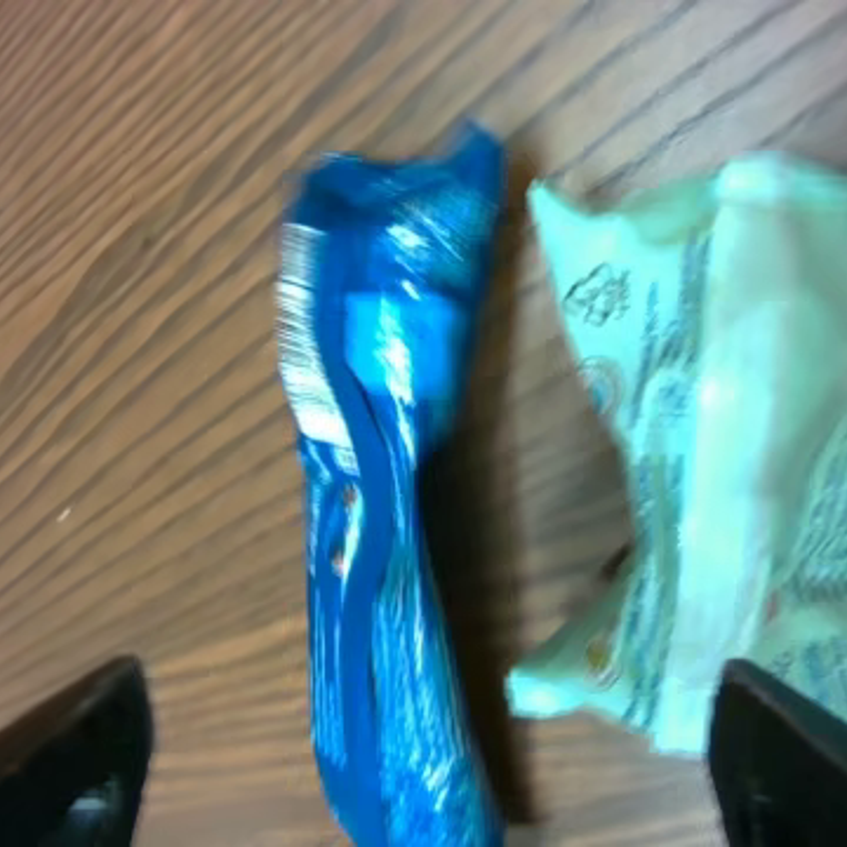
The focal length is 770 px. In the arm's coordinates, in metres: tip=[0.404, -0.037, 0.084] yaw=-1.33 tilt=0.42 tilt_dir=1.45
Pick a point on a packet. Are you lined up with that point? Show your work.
Packet: at (779, 292)
Going straight down, the gripper lands at: (582, 471)
Offset right in the image: about 0.035 m
Offset up in the image: about 0.047 m
Image right, in the arm's axes = (cos(yaw), sin(yaw)) = (cos(-1.33), sin(-1.33)) = (0.238, -0.971)
Image up, in the arm's axes = (-sin(yaw), cos(yaw)) = (0.971, 0.238)
Move = offset right * image right + offset up * image up = 0.035 * (0.238, -0.971) + 0.047 * (0.971, 0.238) = (0.054, -0.023) m
Target = tip + move = (0.404, -0.037) + (0.054, -0.023) = (0.458, -0.060) m
Distance to move = sqrt(0.054^2 + (-0.023)^2) = 0.059 m
Lined up (within 0.02 m)? 0.059 >= 0.02, so no
